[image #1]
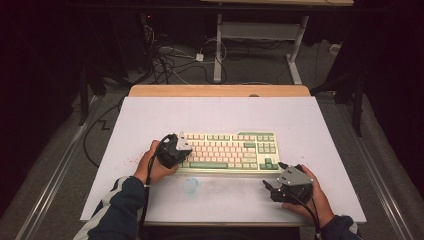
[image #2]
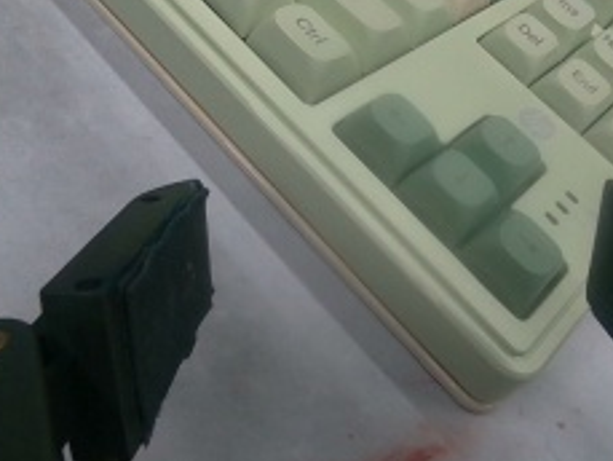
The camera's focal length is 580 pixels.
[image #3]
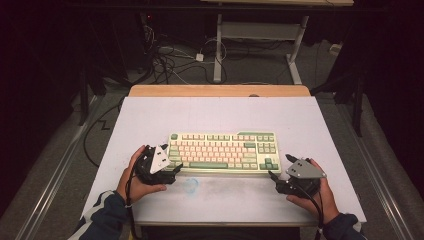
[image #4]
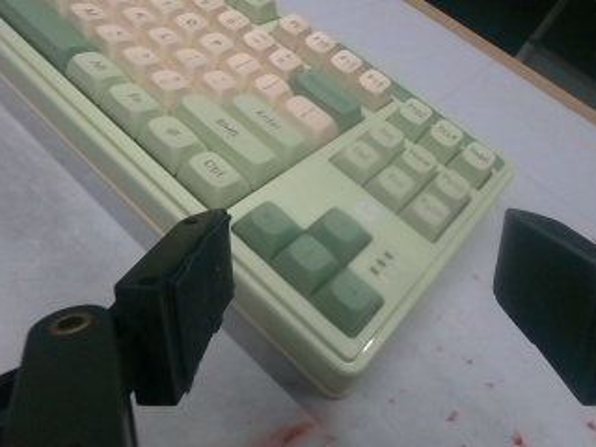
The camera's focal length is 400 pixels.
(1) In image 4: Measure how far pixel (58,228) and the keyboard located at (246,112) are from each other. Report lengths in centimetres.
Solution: They're about 8.4 cm apart.
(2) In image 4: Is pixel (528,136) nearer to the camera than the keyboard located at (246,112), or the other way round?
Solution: Pretty sure it's the keyboard located at (246,112).
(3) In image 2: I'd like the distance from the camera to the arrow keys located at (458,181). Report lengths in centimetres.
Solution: I'd say 11.8 cm.
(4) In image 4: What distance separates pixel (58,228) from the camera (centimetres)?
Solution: The camera is 15.2 cm from pixel (58,228).
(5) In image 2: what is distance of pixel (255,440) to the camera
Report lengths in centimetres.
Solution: Pixel (255,440) sits about 11.1 cm away.
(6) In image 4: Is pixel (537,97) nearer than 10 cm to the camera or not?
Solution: no
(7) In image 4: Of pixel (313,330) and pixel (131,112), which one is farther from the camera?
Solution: Pixel (131,112) is deeper.
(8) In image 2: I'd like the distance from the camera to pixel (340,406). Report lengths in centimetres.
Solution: 11.9 cm from the camera.
